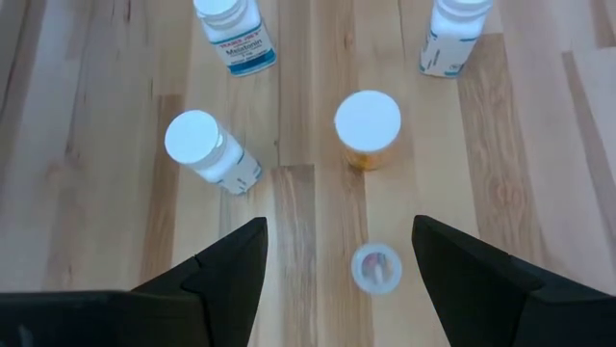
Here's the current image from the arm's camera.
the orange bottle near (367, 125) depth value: 21 centimeters
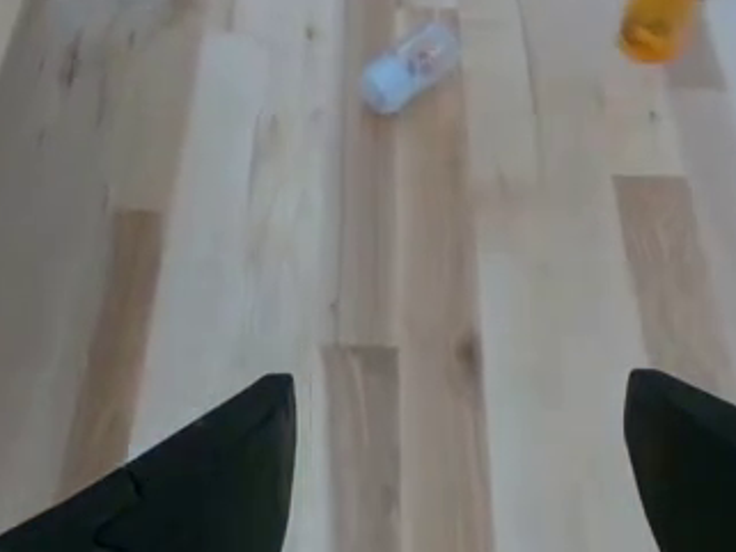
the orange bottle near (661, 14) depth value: 46 centimeters
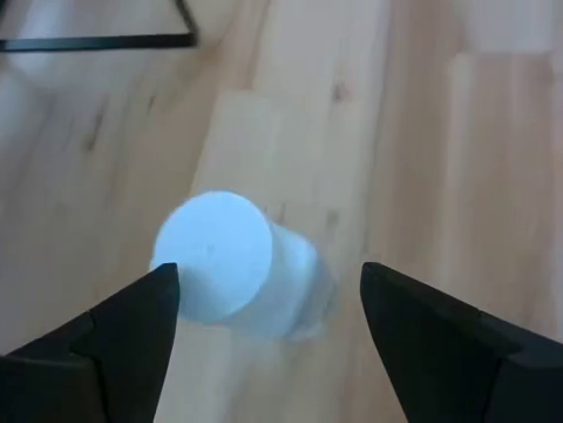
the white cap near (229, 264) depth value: 11 centimeters
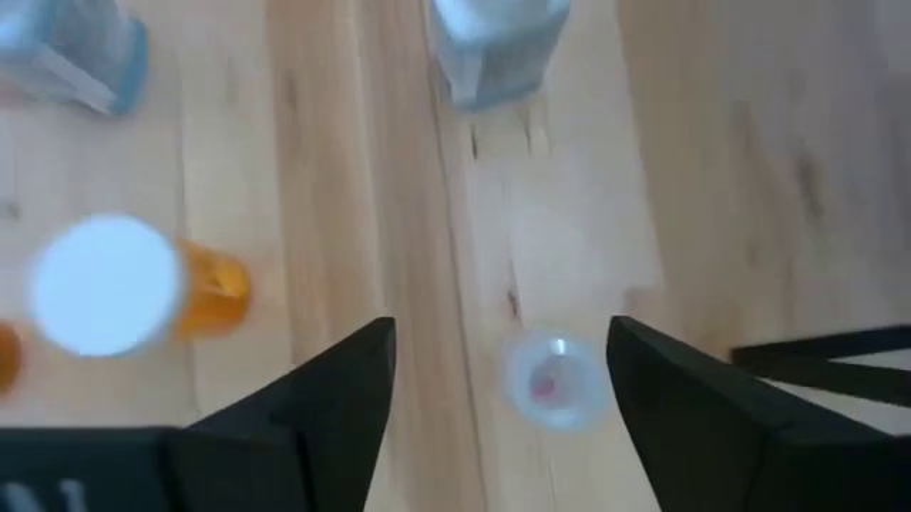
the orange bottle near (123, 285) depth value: 14 centimeters
